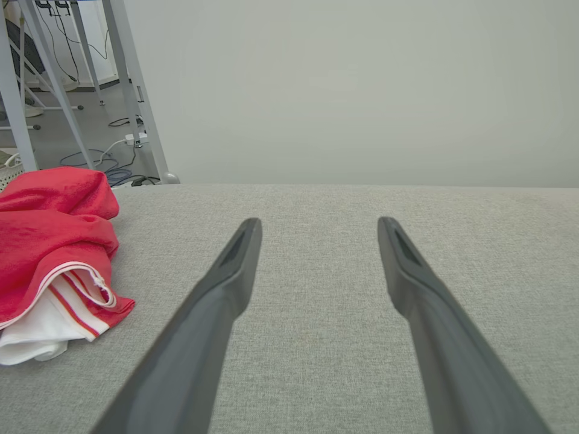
camera depth of the spot at pixel [337, 209] - 39.0 centimetres
the spot at pixel [521, 254] range from camera - 30.4 centimetres
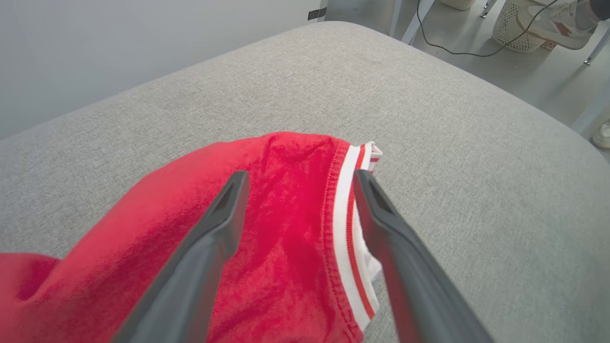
camera depth of the spot at pixel [139, 12] - 37.3 centimetres
the spot at pixel [390, 84] range from camera - 36.3 centimetres
